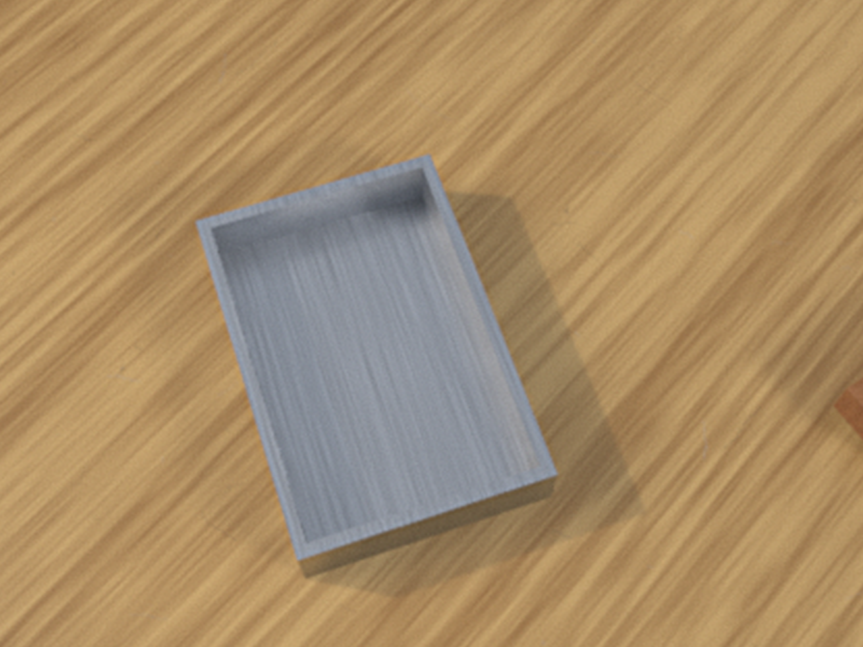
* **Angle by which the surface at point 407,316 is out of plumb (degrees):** 90
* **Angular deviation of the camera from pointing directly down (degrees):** 26
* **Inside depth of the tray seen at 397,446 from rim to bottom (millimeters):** 13
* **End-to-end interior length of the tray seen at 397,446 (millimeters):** 81
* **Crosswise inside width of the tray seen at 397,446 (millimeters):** 53
